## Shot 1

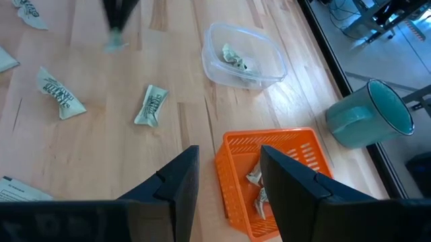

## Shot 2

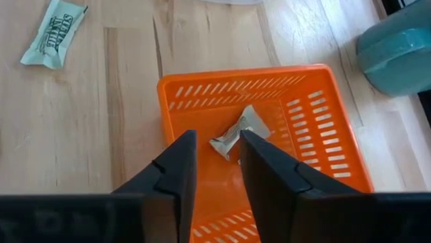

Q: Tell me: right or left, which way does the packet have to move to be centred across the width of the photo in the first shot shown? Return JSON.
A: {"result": "right"}
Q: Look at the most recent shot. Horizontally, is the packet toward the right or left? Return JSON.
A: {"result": "left"}
